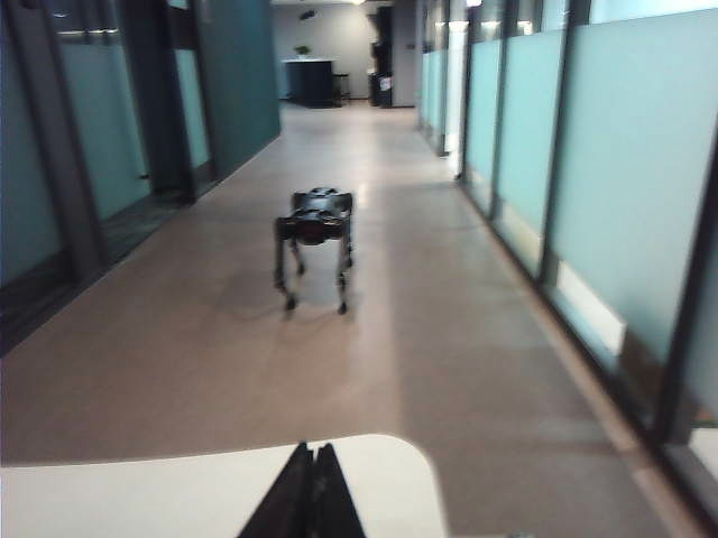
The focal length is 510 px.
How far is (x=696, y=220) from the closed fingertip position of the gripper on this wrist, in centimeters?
119.3

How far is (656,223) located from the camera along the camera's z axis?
1.20 m

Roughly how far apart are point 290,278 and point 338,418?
3.235 ft

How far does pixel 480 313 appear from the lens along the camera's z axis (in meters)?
2.04

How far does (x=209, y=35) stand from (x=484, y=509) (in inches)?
159.65

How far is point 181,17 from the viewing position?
369.7cm

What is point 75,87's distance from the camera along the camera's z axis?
281.3cm

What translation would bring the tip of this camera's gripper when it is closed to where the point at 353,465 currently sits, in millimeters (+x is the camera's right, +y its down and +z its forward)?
(0, 122, 313)

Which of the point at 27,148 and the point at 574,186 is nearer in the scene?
the point at 574,186

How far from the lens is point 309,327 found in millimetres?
1979

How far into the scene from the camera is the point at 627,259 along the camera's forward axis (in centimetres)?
134.0

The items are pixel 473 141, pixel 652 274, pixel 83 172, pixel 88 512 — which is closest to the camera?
pixel 88 512

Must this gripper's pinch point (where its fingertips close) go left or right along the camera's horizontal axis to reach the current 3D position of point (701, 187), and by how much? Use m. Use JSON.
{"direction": "right", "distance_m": 0.694}

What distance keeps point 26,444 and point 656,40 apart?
194.8 centimetres

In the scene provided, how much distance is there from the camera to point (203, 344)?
1.89 m

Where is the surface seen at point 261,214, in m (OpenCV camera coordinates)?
(-0.651, -0.332, 3.208)

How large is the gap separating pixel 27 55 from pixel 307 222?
140.2 centimetres

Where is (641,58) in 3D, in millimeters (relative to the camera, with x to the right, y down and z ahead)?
(673, -509, 1250)

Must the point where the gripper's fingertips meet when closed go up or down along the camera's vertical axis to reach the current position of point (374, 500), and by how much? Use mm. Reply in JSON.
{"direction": "down", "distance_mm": 135}

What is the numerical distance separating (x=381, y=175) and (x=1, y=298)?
2.57 metres

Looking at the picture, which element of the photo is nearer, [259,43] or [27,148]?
[27,148]

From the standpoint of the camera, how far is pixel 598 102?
1466 millimetres

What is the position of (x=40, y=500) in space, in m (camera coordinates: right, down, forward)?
(-0.251, 0.180, 0.394)

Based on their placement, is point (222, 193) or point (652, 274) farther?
point (222, 193)

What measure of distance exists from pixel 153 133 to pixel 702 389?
3.59 meters

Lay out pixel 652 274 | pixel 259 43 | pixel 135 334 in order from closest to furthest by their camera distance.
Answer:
pixel 652 274 < pixel 135 334 < pixel 259 43

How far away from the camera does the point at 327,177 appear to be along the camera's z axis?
3.89 m
